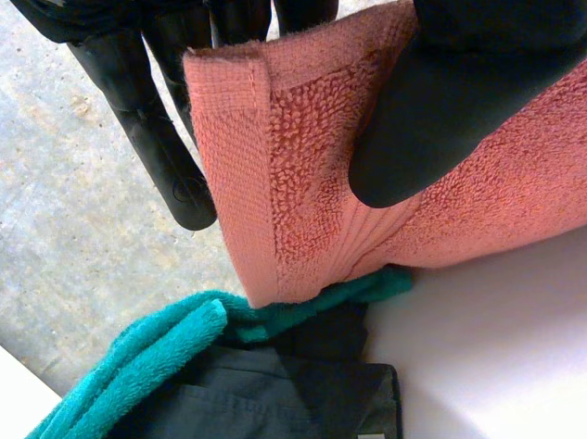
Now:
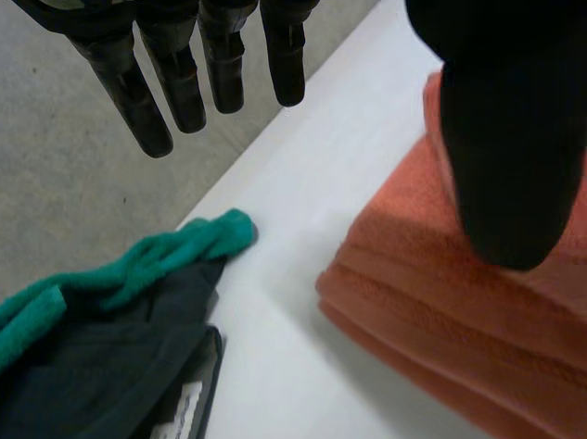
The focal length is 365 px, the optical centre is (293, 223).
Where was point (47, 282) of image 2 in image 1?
[205, 296]
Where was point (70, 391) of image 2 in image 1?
[226, 420]
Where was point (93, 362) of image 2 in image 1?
[247, 392]
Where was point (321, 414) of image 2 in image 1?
out of view
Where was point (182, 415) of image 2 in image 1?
out of view
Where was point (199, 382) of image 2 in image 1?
[381, 435]
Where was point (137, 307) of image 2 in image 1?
[278, 343]
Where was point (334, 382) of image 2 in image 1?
out of view
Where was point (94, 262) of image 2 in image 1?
hidden
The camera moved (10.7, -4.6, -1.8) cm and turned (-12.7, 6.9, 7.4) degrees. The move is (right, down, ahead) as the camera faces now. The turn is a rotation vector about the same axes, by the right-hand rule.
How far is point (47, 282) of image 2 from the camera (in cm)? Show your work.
Match in image 1: (205, 296)
Lens distortion: small
With the camera's turn undone = (205, 296) rotated by (12.7, -6.9, -7.4) degrees = (165, 229)
Disparity in x = 165 − 47 = 118 px
Pixels from centre = 165 − 293 = -128 px
Depth = (focal length × move right − pixels from centre × move ahead) ÷ disparity = (365 × 10.7 − (-128) × (-1.8)) ÷ 118 = (3905.5 − 230.4) ÷ 118 = 3675.1 ÷ 118 = 31.1 cm
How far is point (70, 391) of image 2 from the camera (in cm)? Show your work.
Match in image 1: (226, 420)
Lens distortion: small
With the camera's turn undone = (226, 420) rotated by (12.7, -6.9, -7.4) degrees = (207, 338)
Disparity in x = 207 − 70 = 137 px
Pixels from centre = 207 − 293 = -86 px
Depth = (focal length × move right − pixels from centre × move ahead) ÷ disparity = (365 × 10.7 − (-86) × (-1.8)) ÷ 137 = (3905.5 − 154.8) ÷ 137 = 3750.7 ÷ 137 = 27.4 cm
